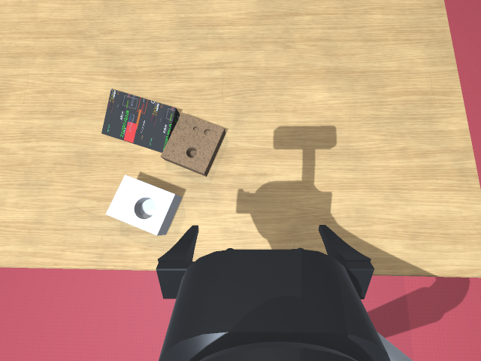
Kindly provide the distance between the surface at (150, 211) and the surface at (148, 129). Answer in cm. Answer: approx. 12 cm
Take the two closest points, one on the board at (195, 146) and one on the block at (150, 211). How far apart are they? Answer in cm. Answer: approx. 4 cm
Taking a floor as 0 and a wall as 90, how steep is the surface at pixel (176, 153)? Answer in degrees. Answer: approx. 0°
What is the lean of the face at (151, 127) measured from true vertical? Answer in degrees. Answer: approx. 72°
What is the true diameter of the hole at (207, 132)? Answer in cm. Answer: approx. 1 cm
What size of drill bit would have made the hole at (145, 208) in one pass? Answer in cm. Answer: approx. 3 cm
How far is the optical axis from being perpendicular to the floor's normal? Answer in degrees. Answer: approx. 78°
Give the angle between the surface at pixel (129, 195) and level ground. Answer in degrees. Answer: approx. 0°
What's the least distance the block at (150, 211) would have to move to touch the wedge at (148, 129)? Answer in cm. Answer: approx. 5 cm
